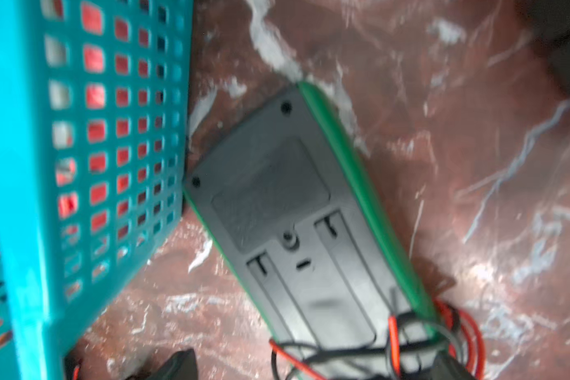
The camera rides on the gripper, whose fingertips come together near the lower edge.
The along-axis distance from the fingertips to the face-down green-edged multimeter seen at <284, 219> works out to 2.1 in.
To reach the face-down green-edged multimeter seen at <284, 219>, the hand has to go left.
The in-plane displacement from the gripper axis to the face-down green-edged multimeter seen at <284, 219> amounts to 0.5 in to the left and 0.9 in up.
